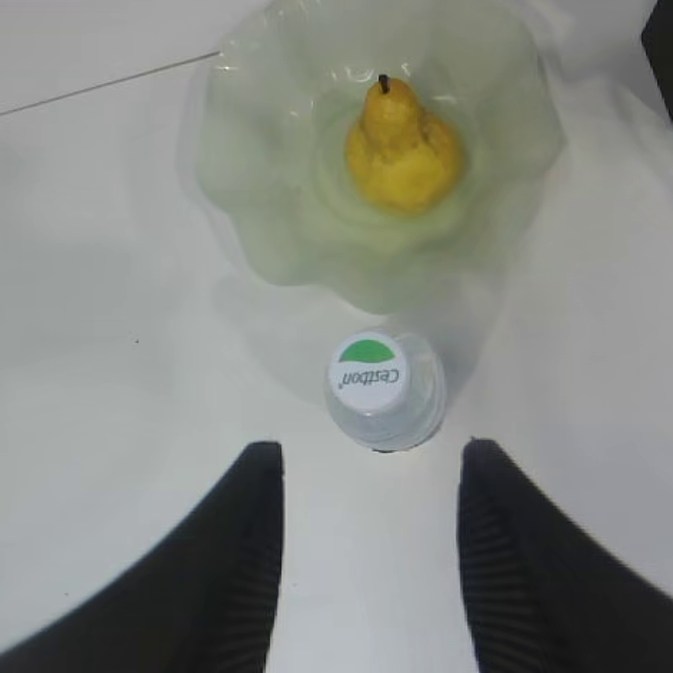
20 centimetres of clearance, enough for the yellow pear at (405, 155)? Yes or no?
Yes

